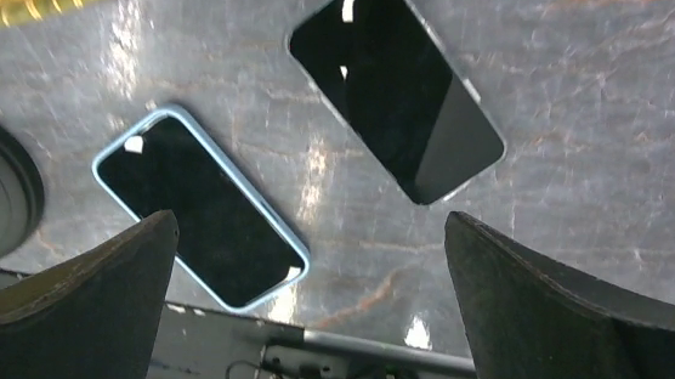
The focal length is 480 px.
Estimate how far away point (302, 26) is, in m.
0.268
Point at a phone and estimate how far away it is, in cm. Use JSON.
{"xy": [238, 248], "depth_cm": 32.4}
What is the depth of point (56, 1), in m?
0.239
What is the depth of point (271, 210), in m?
0.319
